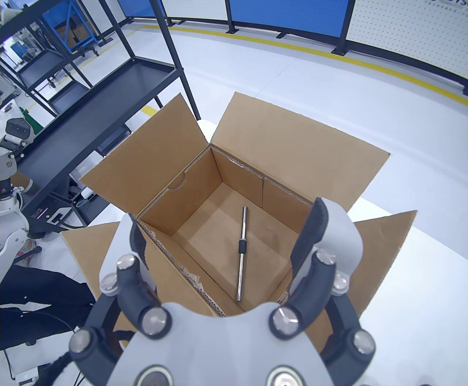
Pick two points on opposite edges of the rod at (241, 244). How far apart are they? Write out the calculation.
Physical size ~ 21.3 cm
Opposite edges: (239, 301), (244, 206)
Size in the image = sqrt((244 - 239)**2 + (301 - 206)**2) = 95 px
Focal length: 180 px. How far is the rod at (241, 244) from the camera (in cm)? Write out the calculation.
Depth = focal length * physical size / size in the image = 180 * 21.3 / 95 = 40.4 cm
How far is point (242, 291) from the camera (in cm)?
39.0
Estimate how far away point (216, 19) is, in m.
2.256
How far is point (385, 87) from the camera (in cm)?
138.9
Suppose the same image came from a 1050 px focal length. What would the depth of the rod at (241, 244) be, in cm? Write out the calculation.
Depth = focal length * physical size / size in the image = 1050 * 21.3 / 95 = 235.4 cm
